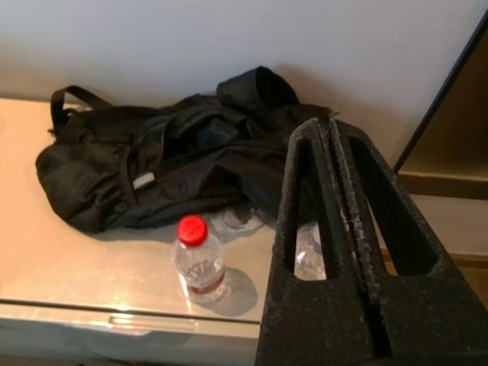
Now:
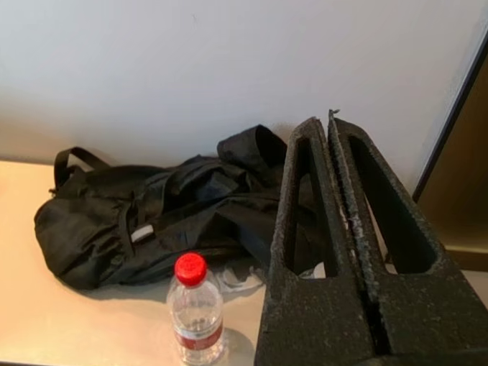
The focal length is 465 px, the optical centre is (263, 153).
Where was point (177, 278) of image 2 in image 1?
[179, 238]
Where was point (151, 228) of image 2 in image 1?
[152, 176]
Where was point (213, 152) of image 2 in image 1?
[212, 91]
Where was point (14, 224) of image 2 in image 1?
[17, 163]
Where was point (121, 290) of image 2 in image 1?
[126, 232]
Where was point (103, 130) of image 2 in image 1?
[98, 69]
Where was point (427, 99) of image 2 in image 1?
[436, 41]
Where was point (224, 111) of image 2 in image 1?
[223, 51]
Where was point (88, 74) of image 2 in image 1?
[78, 13]
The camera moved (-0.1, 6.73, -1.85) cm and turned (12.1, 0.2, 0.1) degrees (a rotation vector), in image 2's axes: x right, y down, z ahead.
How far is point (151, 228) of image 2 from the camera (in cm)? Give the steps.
Same point in image 1: (152, 176)
Lens distortion: small
With the camera's turn undone = (152, 176) rotated by (-12.1, -0.2, -0.1) degrees = (147, 277)
Disparity in y = 277 − 228 = 49 px
Pixels from centre = 277 − 153 = 124 px
Depth = (focal length × move down − pixels from centre × move ahead) / disparity = (465 × 6.73 − 124 × (-1.85)) / 49 = (3129.45 − (-229.4)) / 49 = 3358.85 / 49 = 68.5 cm
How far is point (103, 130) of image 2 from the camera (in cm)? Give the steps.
Same point in image 1: (98, 69)
Lens distortion: small
With the camera's turn undone = (98, 69) rotated by (-12.1, -0.2, -0.1) degrees = (99, 168)
Disparity in y = 168 − 130 = 38 px
Pixels from centre = 168 − 153 = 15 px
Depth = (focal length × move down − pixels from centre × move ahead) / disparity = (465 × 6.73 − 15 × (-1.85)) / 38 = (3129.45 − (-27.75)) / 38 = 3157.2 / 38 = 83.1 cm
